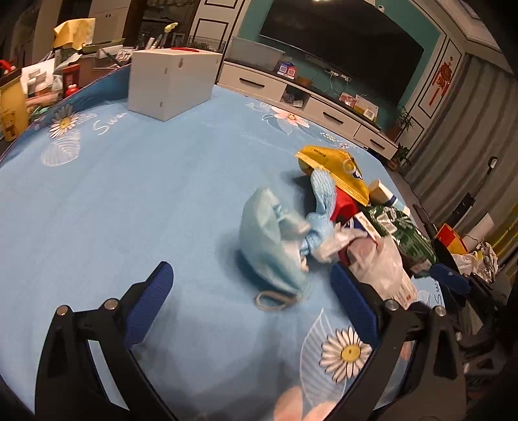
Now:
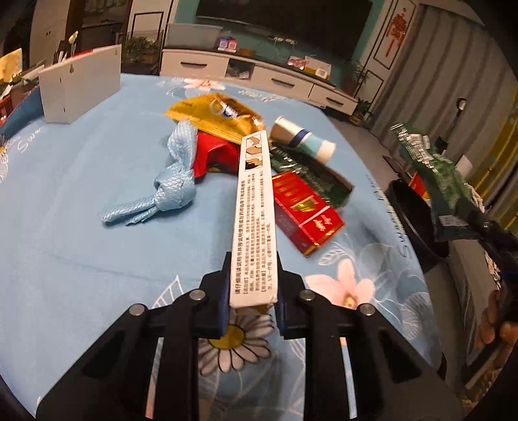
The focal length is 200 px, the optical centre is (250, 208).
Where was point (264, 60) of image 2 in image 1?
[319, 92]
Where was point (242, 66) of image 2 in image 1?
[298, 94]
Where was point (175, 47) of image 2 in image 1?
[236, 61]
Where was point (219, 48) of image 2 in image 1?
[279, 72]
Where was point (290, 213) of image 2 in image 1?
hidden
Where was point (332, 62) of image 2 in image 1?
[379, 104]
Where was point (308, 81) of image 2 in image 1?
[357, 120]
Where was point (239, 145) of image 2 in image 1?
[358, 203]
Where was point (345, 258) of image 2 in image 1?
hidden
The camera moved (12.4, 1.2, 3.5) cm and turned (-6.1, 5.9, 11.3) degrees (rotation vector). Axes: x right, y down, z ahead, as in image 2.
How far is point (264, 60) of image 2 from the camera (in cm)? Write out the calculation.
In image 1: (319, 92)
Lens distortion: too large to triangulate
Estimated depth ≈ 144.5 cm
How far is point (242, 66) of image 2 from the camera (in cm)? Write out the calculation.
In image 1: (298, 94)
Lens distortion: too large to triangulate
Estimated depth ≈ 147.7 cm
